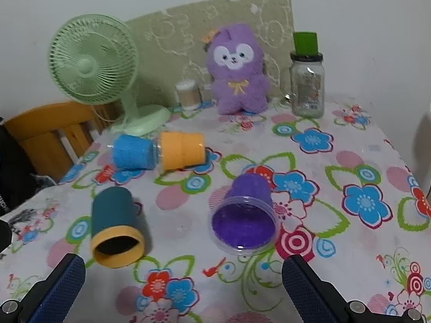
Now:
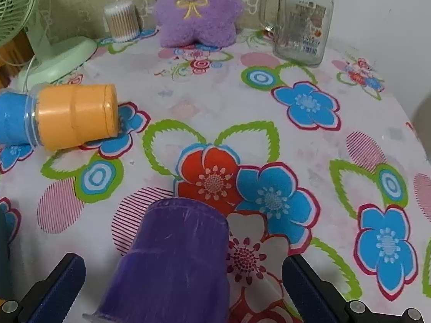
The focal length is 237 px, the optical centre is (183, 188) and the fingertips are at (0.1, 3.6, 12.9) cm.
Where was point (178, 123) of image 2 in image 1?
[239, 156]
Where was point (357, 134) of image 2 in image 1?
[344, 152]
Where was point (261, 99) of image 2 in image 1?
[284, 141]
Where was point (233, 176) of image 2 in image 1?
[271, 177]
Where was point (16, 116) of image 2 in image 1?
[136, 149]
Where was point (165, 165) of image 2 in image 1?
[234, 175]
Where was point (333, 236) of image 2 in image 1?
[328, 199]
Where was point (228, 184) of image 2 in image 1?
[268, 180]
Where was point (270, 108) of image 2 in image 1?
[290, 145]
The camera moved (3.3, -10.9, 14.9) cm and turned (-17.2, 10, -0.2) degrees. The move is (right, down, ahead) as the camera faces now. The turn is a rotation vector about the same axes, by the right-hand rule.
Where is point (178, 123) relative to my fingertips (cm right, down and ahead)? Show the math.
Match in image 1: (239, 156)
Lens distortion: small
Corrected for the turn = (239, 156) rotated by (17.2, -10, 0.2) degrees = (200, 80)
Disparity in y = 80 - 123 = -43 px
Pixels from centre = 80 - 188 = -108 px
Depth = (focal length * move down - pixels from centre * move ahead) / disparity = (237 * (-10.9) - (-108) * 14.9) / (-43) = (-2583.3 - (-1609.2)) / (-43) = -974.1 / (-43) = 22.7 cm
Right of the camera: about -0.5 cm
Down from the camera: about -6.4 cm
Offset = (right, down, depth) - fingertips = (-0.5, -6.4, 22.7) - (0.1, 3.6, 12.9) = (-0.6, -10.0, 9.8) cm
Between the fingers? no
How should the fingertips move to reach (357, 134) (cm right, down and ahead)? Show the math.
Match in image 1: (344, 152)
Lens distortion: too large to triangulate
Estimated depth: about 19.8 cm
Right of the camera: about 18.7 cm
Down from the camera: about -5.8 cm
Offset = (right, down, depth) - fingertips = (18.7, -5.8, 19.8) - (0.1, 3.6, 12.9) = (18.6, -9.4, 6.9) cm
Between the fingers? no
